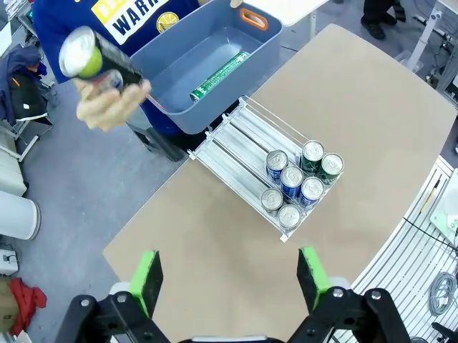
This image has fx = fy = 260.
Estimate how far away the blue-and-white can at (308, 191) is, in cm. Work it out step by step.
Actual size: about 5.2 cm
Endpoints: (300, 190), (323, 194)
Apparent size = sqrt((323 - 300)^2 + (194 - 190)^2) = 23 px
Depth = focal length * actual size / apparent size = 260 * 5.2 / 23 = 58.8 cm
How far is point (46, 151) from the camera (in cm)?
213.6
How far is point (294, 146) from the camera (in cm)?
72.2
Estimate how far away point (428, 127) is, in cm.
65.2
